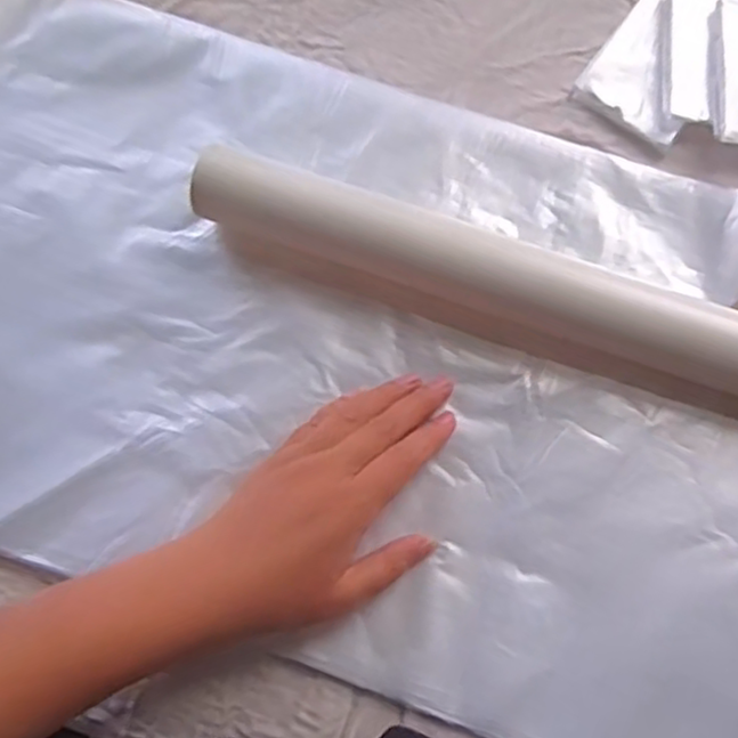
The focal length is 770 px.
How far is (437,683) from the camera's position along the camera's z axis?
1.186ft

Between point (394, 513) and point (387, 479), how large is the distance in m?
0.030

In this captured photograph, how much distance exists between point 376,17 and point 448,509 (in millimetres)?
286

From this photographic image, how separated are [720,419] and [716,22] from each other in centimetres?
21.9

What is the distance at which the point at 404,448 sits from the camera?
1.214ft

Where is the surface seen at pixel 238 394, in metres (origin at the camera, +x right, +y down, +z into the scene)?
(-0.066, 0.014, 0.410)

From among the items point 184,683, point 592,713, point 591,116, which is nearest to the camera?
point 592,713

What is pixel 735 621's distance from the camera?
1.138 ft

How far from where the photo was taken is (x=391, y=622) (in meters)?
0.373

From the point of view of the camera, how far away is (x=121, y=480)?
40.6 cm

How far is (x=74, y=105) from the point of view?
0.460 meters

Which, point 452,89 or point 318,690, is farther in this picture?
point 452,89

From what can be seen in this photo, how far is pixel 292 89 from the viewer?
1.453 feet

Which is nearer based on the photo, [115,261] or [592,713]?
[592,713]

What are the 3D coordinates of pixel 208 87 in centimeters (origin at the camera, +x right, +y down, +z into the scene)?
(-8.7, -15.6, 45.2)

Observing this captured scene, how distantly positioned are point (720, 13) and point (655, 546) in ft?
0.955

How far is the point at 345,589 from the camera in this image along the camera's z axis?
35.1 centimetres

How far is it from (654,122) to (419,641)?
30.2 centimetres

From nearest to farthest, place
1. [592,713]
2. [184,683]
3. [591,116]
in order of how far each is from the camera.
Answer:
1. [592,713]
2. [184,683]
3. [591,116]

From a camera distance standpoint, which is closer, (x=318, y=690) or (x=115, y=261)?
(x=318, y=690)

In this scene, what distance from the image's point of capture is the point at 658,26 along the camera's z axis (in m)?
0.421

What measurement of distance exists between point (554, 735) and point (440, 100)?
33.9 cm

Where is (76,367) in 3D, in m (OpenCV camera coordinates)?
(-0.150, 0.000, 0.423)
